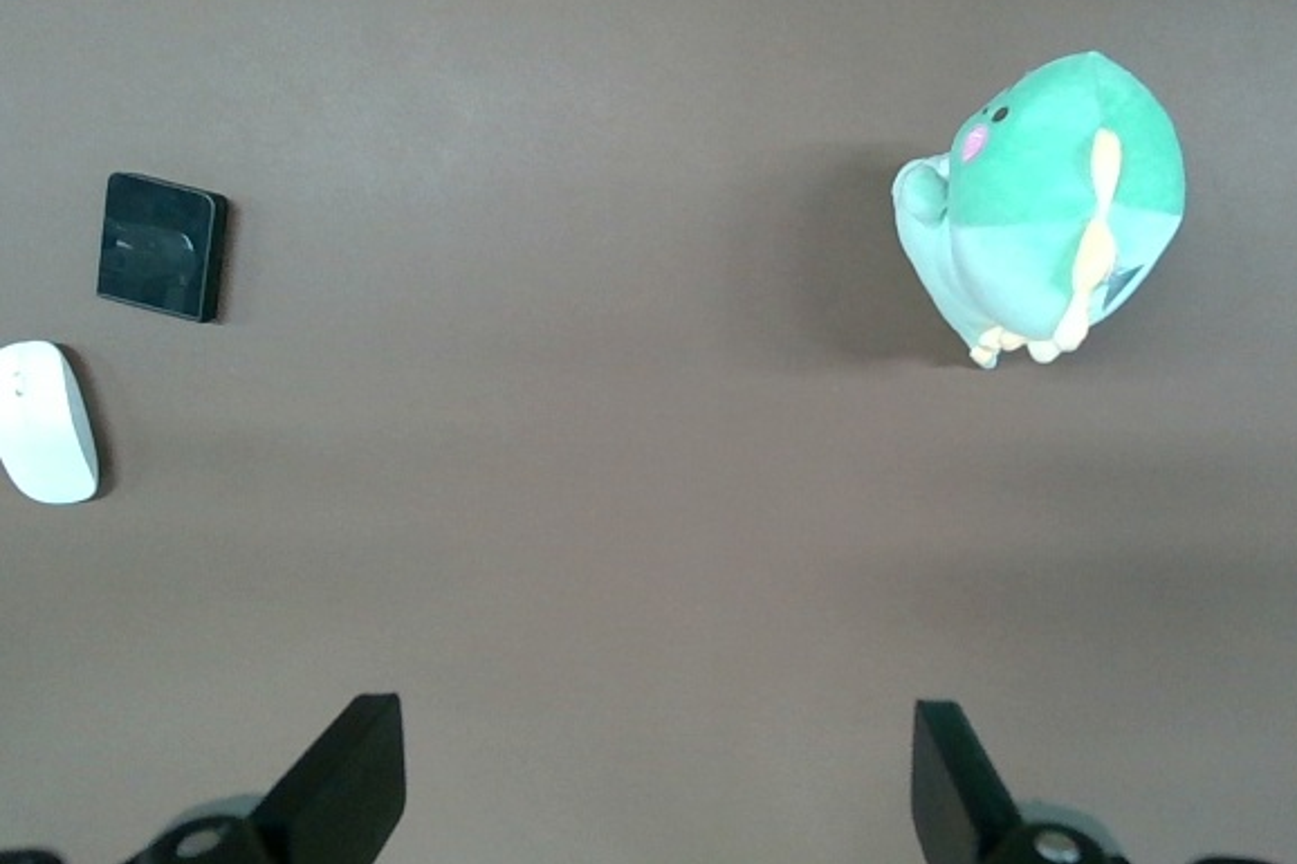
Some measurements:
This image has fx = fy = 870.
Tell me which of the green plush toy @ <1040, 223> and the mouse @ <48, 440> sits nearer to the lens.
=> The green plush toy.
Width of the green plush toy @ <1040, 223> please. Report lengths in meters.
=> 0.108 m.
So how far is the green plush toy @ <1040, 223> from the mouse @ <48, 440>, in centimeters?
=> 63.2 cm.
